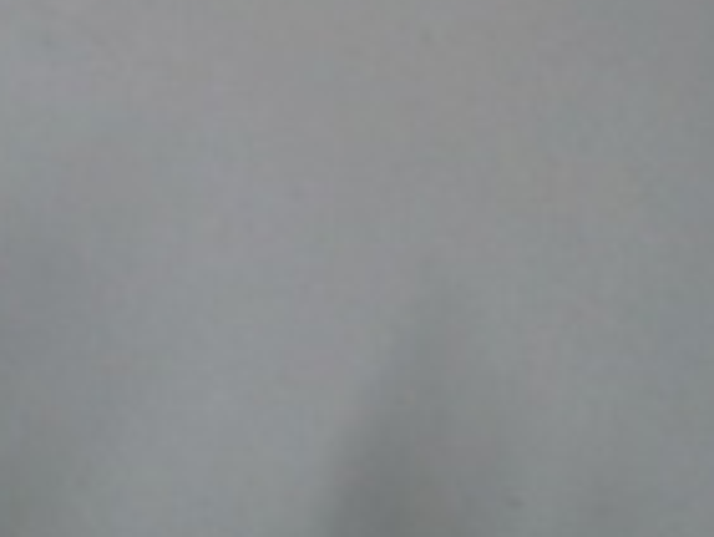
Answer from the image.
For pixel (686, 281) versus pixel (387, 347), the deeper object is pixel (686, 281).
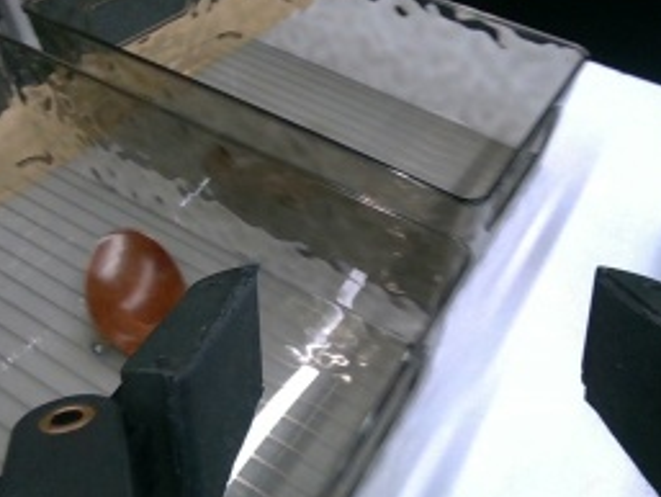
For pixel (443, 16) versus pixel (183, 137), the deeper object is pixel (443, 16).
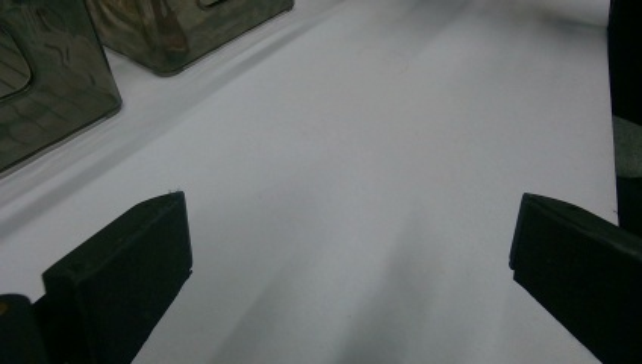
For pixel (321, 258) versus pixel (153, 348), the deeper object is pixel (321, 258).
